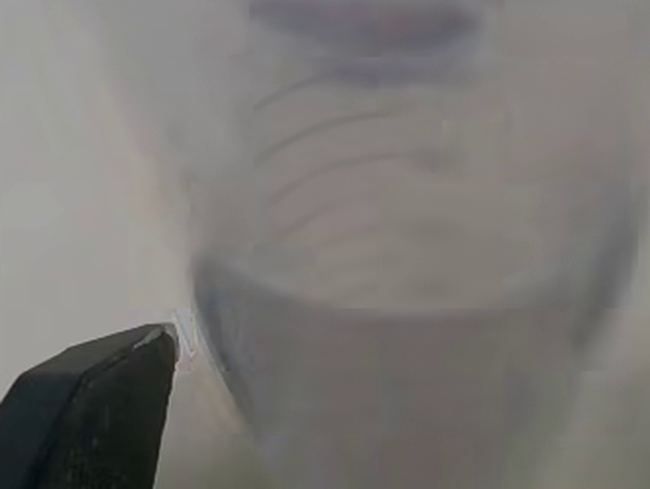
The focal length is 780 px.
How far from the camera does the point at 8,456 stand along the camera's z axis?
0.219 feet

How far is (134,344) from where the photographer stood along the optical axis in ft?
0.291

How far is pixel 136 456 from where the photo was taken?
8.6 centimetres

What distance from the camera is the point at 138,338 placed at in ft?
0.298

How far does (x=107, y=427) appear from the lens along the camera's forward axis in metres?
0.078
